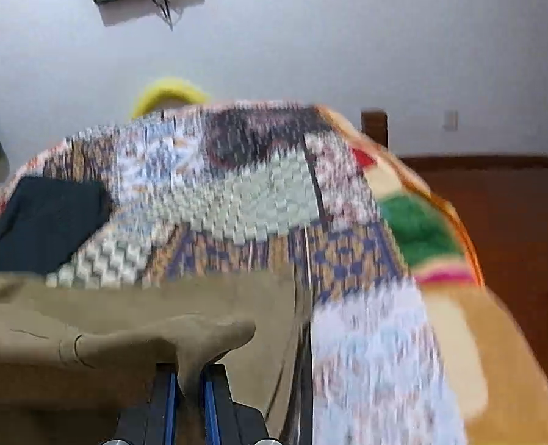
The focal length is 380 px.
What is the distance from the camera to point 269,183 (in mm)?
589

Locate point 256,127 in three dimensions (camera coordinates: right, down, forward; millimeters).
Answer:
(-27, -179, 700)

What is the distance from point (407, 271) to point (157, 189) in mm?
477

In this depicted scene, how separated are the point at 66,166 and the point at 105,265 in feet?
1.528

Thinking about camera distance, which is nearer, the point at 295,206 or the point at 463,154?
the point at 295,206

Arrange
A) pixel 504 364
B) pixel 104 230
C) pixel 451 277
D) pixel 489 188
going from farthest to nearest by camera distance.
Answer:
pixel 489 188 → pixel 104 230 → pixel 451 277 → pixel 504 364

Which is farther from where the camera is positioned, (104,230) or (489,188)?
(489,188)

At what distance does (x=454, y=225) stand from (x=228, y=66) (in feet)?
4.182

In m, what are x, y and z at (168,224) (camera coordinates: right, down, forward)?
(-0.132, 0.001, 0.463)

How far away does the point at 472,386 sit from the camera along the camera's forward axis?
212mm

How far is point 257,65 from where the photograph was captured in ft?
4.781

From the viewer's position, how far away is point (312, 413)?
0.785ft

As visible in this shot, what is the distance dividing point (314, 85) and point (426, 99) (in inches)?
20.77

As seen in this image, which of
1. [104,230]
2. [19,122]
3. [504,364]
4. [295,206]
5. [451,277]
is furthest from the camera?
[19,122]

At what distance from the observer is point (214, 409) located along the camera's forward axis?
0.278 ft

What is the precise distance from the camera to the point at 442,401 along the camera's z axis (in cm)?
20.7

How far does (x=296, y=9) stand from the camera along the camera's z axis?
134.4cm

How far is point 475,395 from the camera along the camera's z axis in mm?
207

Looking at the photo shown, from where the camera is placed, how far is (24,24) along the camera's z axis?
1208mm

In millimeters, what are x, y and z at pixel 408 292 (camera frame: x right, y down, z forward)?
(113, 53, 295)

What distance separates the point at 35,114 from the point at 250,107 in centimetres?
121.4

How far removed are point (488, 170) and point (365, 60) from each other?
86.8 cm

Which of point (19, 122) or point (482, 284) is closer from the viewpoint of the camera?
point (482, 284)
